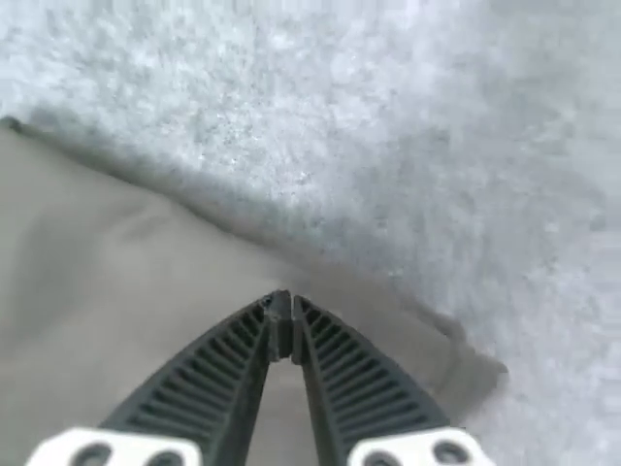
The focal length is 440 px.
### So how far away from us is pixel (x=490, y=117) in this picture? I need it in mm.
161 mm

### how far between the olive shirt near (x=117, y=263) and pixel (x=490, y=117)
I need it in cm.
14 cm

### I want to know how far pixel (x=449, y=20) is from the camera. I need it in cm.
15 cm

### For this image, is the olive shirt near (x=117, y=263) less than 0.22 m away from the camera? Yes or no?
yes

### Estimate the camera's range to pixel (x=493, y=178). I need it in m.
0.17 m

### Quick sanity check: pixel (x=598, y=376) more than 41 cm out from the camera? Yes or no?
no

